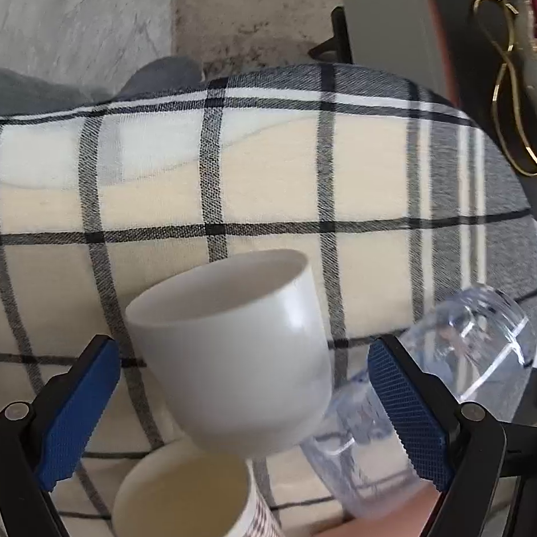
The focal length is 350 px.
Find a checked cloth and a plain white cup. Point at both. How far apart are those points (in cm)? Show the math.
Checked cloth: at (17, 234), depth: about 13.9 cm
Plain white cup: at (230, 337), depth: about 9.3 cm
Offset in the image plane: about 10.5 cm
Depth offset = 13.9 - 9.3 = 4.6 cm
Straight-line distance = sqrt(offset in the image plane^2 + depth offset^2) = sqrt(10.5^2 + 4.6^2) = 11.5 cm
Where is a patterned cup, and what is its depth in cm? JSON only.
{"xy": [191, 509], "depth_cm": 12.0}
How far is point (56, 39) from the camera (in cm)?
54.9
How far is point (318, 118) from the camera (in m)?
0.157
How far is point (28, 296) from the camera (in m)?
0.143
